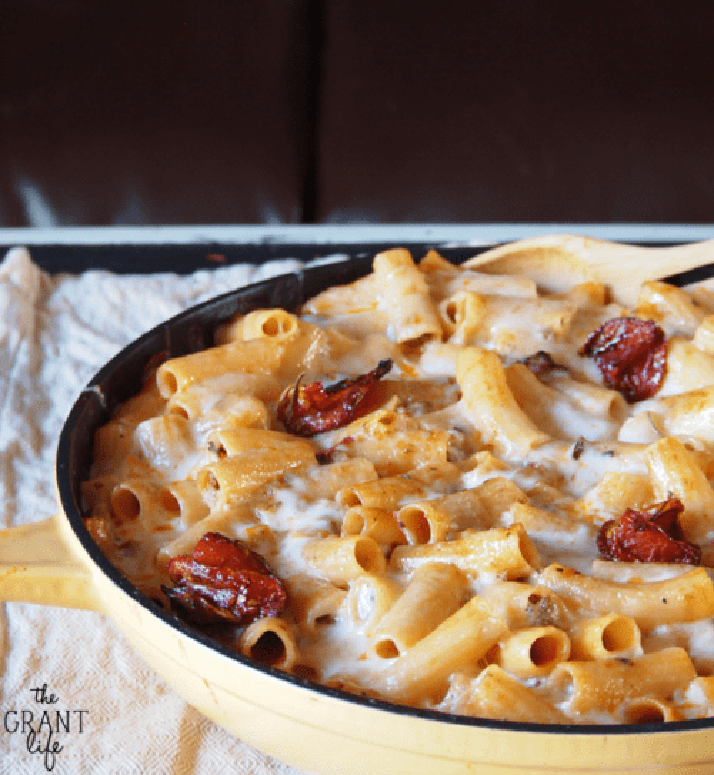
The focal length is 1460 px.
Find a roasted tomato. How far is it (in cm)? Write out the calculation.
Location: (223, 583)
Edge pixels: (167, 570), (286, 595)
Size in pixels = √((286 − 167)² + (595 − 570)²) = 122 px
Physical size ≈ 3.8 cm
Distance = focal length × physical size / size in pixels = 1460 × 3.8 / 122 = 45.5 cm
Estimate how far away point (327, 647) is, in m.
0.448
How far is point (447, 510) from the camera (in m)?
0.483
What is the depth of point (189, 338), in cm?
59.7
